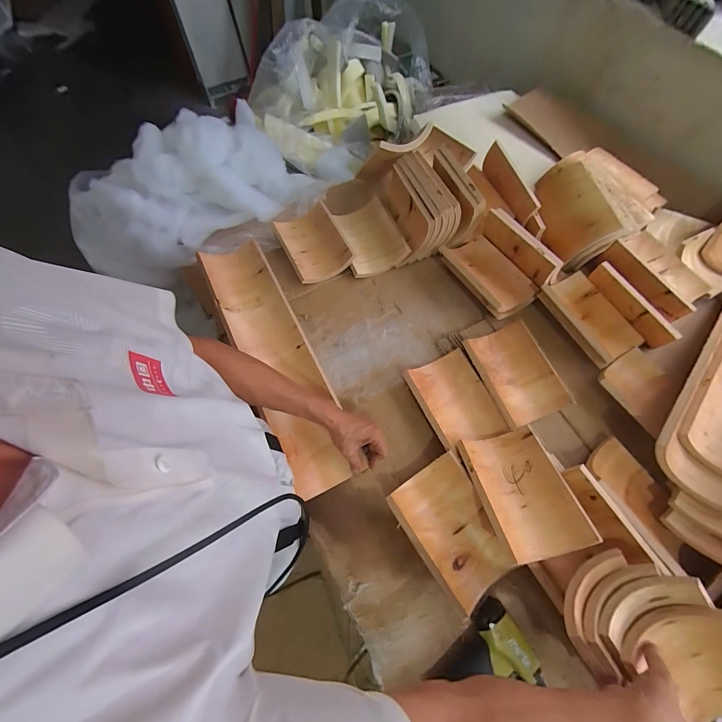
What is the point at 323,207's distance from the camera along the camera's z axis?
75.4cm

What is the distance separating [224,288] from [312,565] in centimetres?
104.4

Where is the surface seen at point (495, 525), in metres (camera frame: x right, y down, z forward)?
(0.210, 0.257, 0.490)

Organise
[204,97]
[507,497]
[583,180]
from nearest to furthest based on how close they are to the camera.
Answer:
1. [507,497]
2. [583,180]
3. [204,97]

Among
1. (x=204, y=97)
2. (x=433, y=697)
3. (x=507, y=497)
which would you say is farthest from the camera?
(x=204, y=97)

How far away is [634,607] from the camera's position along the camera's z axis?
42.3cm

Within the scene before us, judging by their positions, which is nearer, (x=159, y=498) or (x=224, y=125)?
(x=159, y=498)

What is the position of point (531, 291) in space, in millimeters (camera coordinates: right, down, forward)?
(374, -152, 686)

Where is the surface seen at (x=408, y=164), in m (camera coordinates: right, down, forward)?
(0.107, -0.439, 0.700)

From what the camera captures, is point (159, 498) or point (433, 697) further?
point (433, 697)

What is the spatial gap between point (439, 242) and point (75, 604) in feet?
2.48

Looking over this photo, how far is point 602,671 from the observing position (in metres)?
0.40

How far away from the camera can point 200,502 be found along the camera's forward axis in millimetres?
248

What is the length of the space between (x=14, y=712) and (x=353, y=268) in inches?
28.31

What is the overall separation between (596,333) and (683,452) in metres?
0.25

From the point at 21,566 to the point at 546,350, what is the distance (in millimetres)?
791

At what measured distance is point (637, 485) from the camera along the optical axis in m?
0.57

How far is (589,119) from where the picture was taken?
3.458 ft

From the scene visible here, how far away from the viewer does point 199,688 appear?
174mm

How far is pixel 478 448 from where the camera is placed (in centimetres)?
58.0

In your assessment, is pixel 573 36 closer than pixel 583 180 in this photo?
No

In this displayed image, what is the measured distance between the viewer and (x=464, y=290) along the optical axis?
0.73 m

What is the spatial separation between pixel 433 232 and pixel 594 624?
0.70 meters
